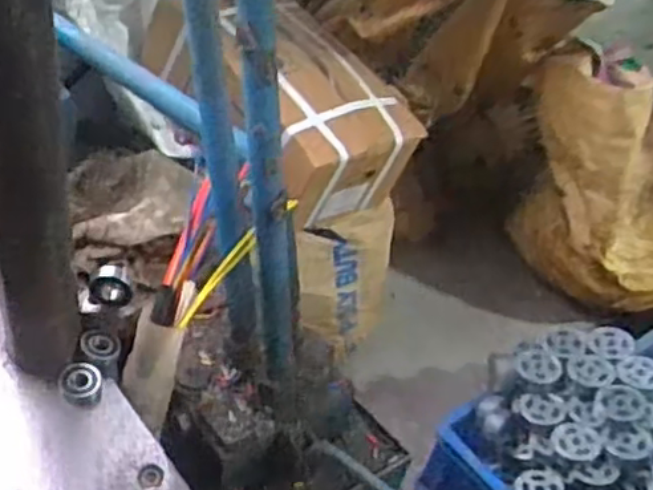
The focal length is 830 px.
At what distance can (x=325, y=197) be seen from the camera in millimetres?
1165

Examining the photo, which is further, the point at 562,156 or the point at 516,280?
the point at 516,280

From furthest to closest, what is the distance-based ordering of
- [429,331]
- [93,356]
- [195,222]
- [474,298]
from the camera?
[474,298], [429,331], [195,222], [93,356]

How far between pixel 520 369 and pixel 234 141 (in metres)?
0.587

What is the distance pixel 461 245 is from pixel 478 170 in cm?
13.3

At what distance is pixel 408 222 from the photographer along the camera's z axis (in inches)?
61.12

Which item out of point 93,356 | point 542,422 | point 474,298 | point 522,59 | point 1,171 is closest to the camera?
point 1,171

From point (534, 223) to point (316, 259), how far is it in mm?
429

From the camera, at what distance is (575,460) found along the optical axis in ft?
3.416

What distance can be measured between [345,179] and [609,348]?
39.2 centimetres

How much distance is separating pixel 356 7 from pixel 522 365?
2.082 feet

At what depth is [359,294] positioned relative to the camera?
1.269m

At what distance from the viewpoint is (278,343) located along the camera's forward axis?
2.395 ft

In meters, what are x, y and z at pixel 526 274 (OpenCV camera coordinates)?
(0.334, 0.056, 1.553)

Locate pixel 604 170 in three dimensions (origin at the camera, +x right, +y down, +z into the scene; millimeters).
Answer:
(363, -95, 1244)

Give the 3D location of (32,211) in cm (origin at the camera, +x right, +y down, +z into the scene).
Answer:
(-19.8, -2.4, 53.8)

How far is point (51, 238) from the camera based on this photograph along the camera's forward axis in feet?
1.850

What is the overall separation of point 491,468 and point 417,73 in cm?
58.7

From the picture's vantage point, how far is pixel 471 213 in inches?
61.44

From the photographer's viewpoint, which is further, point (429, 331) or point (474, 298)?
point (474, 298)

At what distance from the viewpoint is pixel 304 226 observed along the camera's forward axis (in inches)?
46.78

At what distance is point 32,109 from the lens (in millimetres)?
498

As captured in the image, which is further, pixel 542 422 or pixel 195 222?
pixel 542 422
